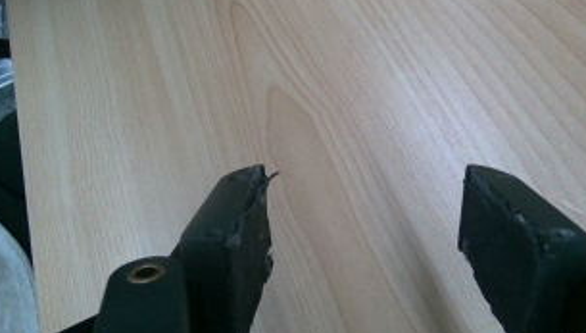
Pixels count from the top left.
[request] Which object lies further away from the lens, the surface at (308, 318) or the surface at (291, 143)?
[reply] The surface at (291, 143) sits farther back.
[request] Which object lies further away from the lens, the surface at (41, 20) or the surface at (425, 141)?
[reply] The surface at (41, 20) sits farther back.
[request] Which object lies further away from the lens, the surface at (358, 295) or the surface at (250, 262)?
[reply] The surface at (358, 295) sits farther back.
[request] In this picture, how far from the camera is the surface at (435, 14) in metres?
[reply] Its depth is about 0.184 metres.
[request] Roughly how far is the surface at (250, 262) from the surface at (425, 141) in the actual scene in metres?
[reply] Around 0.106 metres.
